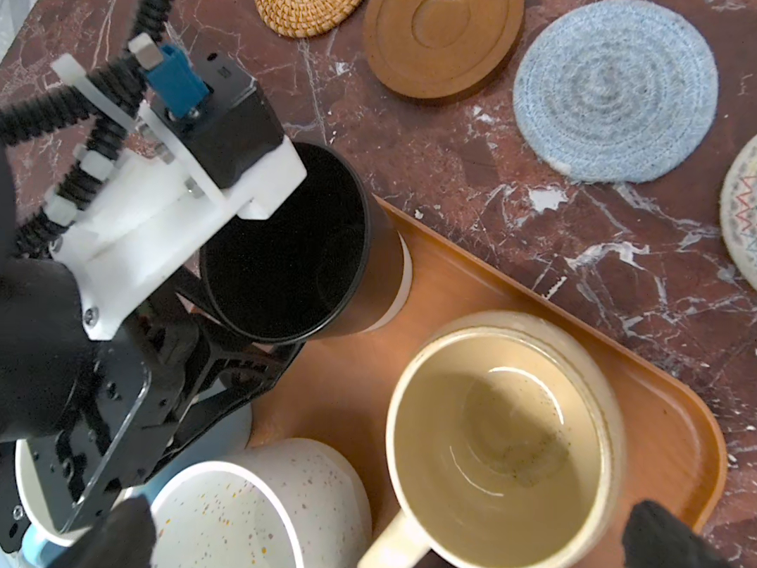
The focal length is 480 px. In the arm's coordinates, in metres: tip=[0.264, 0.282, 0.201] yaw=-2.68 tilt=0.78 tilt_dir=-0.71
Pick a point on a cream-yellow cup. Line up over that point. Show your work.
Cream-yellow cup: at (505, 429)
Going straight down, the gripper lands at: (498, 425)
Gap right in the image ≈ 0.003 m
Gap up in the image ≈ -0.001 m
Image right, in the arm's axes = (cos(yaw), sin(yaw)) = (cos(-2.68), sin(-2.68)) = (-0.895, -0.445)
Image up, in the arm's axes = (-sin(yaw), cos(yaw)) = (0.445, -0.895)
Move = gap right * image right + gap up * image up = 0.003 * (-0.895, -0.445) + (-0.001) * (0.445, -0.895) = (-0.003, 0.000) m
New position = tip + move = (0.264, 0.282) + (-0.003, 0.000) = (0.261, 0.282) m
Distance to move = sqrt((-0.003)^2 + 0.000^2) = 0.003 m
Lined up before the move (within 0.02 m)? 0.003 < 0.02, so yes
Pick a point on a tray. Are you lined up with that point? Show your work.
Tray: at (326, 402)
Going straight down, the gripper lands at: (498, 425)
Gap right in the image ≈ -0.108 m
Gap up in the image ≈ 0.010 m
Image right, in the arm's axes = (cos(yaw), sin(yaw)) = (cos(-2.68), sin(-2.68)) = (-0.895, -0.445)
Image up, in the arm's axes = (-sin(yaw), cos(yaw)) = (0.445, -0.895)
Move = gap right * image right + gap up * image up = -0.108 * (-0.895, -0.445) + 0.010 * (0.445, -0.895) = (0.101, 0.039) m
New position = tip + move = (0.264, 0.282) + (0.101, 0.039) = (0.365, 0.321) m
Distance to move = sqrt(0.101^2 + 0.039^2) = 0.108 m
Lined up (within 0.02 m)? 0.108 >= 0.02, so no
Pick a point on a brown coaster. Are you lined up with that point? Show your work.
Brown coaster: at (448, 3)
Going straight down, the gripper lands at: (498, 425)
Gap right in the image ≈ -0.016 m
Gap up in the image ≈ 0.253 m
Image right, in the arm's axes = (cos(yaw), sin(yaw)) = (cos(-2.68), sin(-2.68)) = (-0.895, -0.445)
Image up, in the arm's axes = (-sin(yaw), cos(yaw)) = (0.445, -0.895)
Move = gap right * image right + gap up * image up = -0.016 * (-0.895, -0.445) + 0.253 * (0.445, -0.895) = (0.127, -0.219) m
New position = tip + move = (0.264, 0.282) + (0.127, -0.219) = (0.391, 0.063) m
Distance to move = sqrt(0.127^2 + (-0.219)^2) = 0.253 m
Lined up (within 0.02 m)? 0.253 >= 0.02, so no
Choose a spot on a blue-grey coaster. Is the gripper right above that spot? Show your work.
Blue-grey coaster: at (617, 74)
Going straight down, the gripper lands at: (498, 425)
Gap right in the image ≈ 0.080 m
Gap up in the image ≈ 0.183 m
Image right, in the arm's axes = (cos(yaw), sin(yaw)) = (cos(-2.68), sin(-2.68)) = (-0.895, -0.445)
Image up, in the arm's axes = (-sin(yaw), cos(yaw)) = (0.445, -0.895)
Move = gap right * image right + gap up * image up = 0.080 * (-0.895, -0.445) + 0.183 * (0.445, -0.895) = (0.010, -0.199) m
New position = tip + move = (0.264, 0.282) + (0.010, -0.199) = (0.274, 0.083) m
Distance to move = sqrt(0.010^2 + (-0.199)^2) = 0.199 m
Lined up (within 0.02 m)? 0.199 >= 0.02, so no
